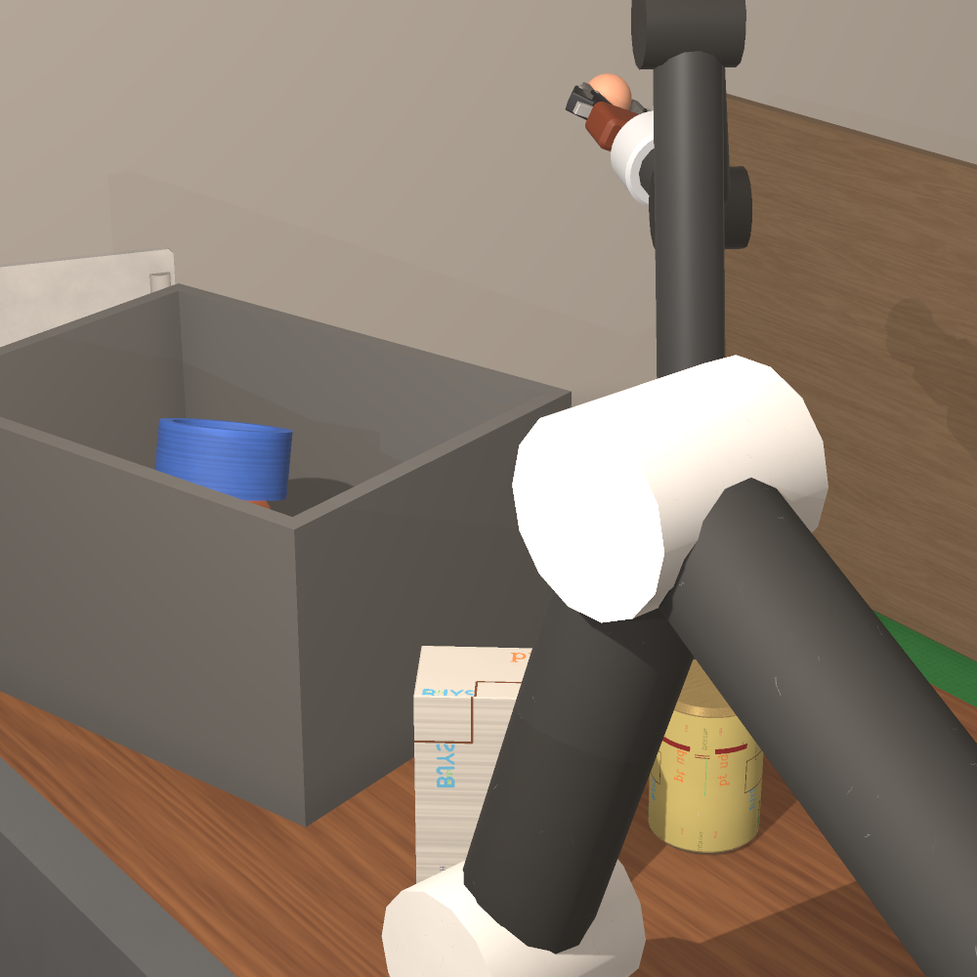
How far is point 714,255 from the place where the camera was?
1482mm

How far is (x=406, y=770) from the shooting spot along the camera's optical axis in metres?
1.547

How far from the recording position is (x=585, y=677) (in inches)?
39.22

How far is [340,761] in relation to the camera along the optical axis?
1494 mm

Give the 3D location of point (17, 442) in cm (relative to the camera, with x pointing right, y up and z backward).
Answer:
(-32.8, 3.2, -153.8)

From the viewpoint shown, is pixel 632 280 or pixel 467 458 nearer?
pixel 467 458

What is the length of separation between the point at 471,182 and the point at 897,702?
3637 millimetres

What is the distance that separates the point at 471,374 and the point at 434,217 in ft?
9.287

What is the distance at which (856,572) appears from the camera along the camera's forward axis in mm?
3853

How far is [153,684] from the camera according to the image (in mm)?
1532

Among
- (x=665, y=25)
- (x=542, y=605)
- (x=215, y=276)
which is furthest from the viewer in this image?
(x=215, y=276)

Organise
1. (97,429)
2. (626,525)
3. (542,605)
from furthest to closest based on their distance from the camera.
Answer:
1. (97,429)
2. (542,605)
3. (626,525)

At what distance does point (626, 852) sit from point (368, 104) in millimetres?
3027

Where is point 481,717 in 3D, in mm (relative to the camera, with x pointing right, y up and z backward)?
(-4, -134, -1298)

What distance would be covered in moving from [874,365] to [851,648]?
286.5 cm

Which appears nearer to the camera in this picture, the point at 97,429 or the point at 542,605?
the point at 542,605

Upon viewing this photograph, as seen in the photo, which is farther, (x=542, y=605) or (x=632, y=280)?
(x=632, y=280)

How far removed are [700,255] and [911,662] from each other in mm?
624

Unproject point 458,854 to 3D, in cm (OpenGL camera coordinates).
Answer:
(-1.8, -22.1, -133.7)

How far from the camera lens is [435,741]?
1.306 m

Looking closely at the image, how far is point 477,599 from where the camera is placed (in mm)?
1578

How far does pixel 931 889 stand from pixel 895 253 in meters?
2.847

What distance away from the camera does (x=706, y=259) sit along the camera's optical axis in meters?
1.479
